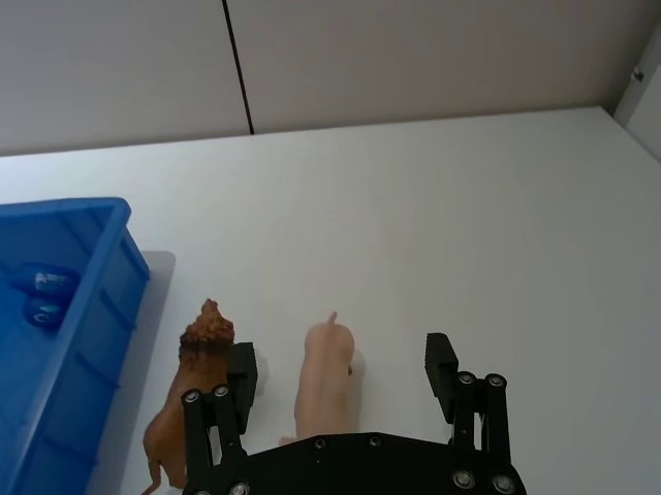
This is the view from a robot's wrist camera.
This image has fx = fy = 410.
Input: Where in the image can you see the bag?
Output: Not in view.
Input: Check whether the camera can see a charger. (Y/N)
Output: N.
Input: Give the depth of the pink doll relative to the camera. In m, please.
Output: Approximately 0.230m.
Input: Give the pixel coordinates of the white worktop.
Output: (x=465, y=205)
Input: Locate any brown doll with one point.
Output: (x=171, y=429)
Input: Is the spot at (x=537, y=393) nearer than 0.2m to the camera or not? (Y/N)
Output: N.
